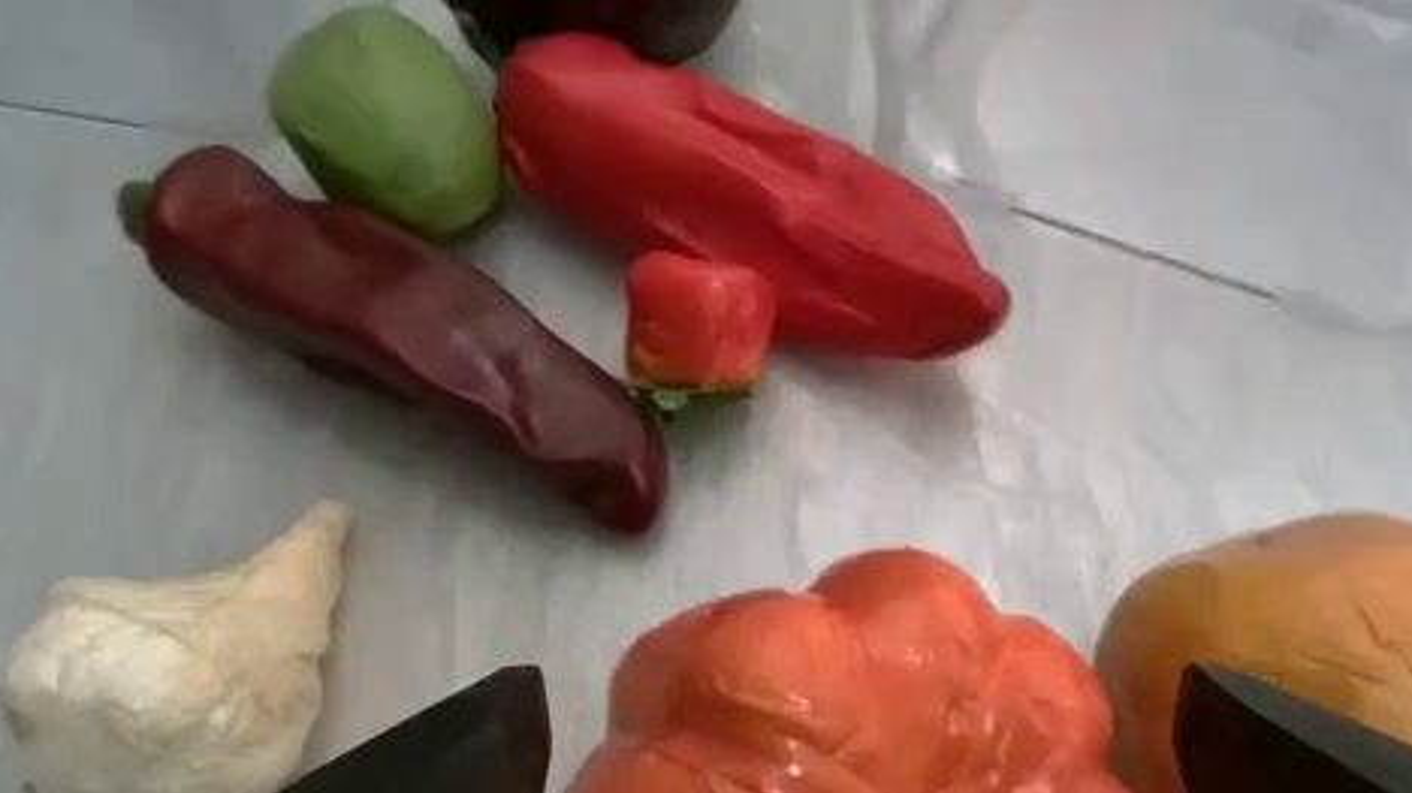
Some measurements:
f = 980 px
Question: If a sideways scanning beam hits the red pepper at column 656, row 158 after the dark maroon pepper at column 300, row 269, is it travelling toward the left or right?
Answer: right

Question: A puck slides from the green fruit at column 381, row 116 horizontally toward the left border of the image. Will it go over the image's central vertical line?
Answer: no

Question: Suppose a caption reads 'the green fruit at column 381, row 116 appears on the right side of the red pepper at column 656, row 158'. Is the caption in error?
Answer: yes

